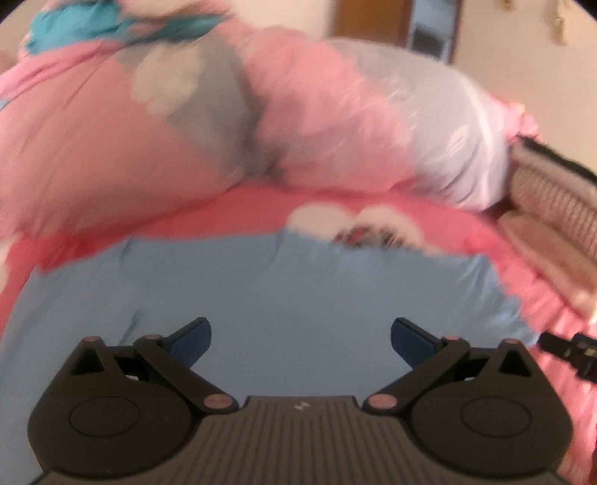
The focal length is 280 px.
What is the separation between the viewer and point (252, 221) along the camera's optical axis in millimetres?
354

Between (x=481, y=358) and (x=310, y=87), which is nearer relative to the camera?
(x=481, y=358)

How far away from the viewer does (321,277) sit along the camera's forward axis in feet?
0.930

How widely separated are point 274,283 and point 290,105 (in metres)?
0.215

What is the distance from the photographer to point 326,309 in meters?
0.253

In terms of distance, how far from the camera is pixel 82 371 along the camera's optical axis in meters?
0.065

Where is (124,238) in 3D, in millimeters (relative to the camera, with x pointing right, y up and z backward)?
(-219, 21, -297)

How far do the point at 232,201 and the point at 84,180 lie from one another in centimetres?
20.7

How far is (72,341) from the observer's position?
0.177 m

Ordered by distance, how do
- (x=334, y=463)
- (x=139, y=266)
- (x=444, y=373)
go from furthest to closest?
1. (x=139, y=266)
2. (x=444, y=373)
3. (x=334, y=463)

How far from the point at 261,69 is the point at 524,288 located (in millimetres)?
482

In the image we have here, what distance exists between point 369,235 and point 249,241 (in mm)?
160

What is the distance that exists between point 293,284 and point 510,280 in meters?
0.332

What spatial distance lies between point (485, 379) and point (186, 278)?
26.5cm

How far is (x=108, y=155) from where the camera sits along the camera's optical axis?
0.814 feet

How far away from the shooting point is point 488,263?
346 mm

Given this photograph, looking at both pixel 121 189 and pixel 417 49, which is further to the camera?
pixel 417 49

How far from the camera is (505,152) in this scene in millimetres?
378

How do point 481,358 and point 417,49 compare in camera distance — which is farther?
point 417,49

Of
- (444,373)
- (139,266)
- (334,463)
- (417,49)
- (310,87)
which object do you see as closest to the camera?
(334,463)

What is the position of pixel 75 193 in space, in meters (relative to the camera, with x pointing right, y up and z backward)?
(-0.262, 0.071, -0.239)

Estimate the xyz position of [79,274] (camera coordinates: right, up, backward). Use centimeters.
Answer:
(-24.5, -2.2, -23.6)

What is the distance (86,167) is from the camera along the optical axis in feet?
0.780
